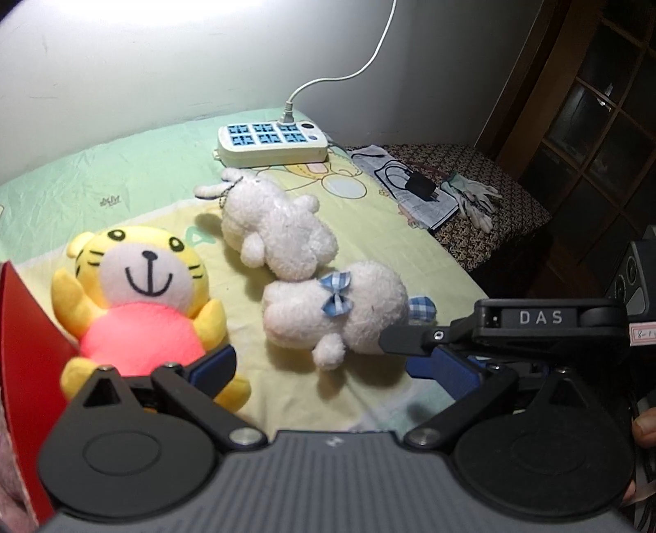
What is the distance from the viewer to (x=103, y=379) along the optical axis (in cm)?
7.3

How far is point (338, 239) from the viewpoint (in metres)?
0.37

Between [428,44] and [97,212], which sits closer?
[97,212]

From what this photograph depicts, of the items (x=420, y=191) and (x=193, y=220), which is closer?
(x=193, y=220)

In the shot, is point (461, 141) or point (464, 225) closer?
point (464, 225)

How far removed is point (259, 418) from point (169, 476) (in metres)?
0.19

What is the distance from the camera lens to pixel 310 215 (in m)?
0.29

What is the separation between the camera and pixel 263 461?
51mm

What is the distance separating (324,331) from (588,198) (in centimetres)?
133.8

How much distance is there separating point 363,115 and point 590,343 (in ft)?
2.63

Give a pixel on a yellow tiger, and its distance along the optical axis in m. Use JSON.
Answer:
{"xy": [140, 295], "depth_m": 0.178}

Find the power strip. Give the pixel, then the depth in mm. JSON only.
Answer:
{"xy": [273, 140], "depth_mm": 428}

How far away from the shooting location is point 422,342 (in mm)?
160

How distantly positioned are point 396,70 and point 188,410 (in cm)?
86.5

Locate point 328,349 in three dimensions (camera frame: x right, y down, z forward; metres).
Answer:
(-0.007, 0.059, 0.233)

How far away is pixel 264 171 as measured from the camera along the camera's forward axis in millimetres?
426

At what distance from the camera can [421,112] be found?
861mm

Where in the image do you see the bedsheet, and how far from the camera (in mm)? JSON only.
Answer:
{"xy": [123, 172], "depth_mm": 359}

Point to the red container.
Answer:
(29, 369)

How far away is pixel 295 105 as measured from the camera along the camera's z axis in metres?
0.61

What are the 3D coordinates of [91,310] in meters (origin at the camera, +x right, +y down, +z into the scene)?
(-0.164, 0.024, 0.153)
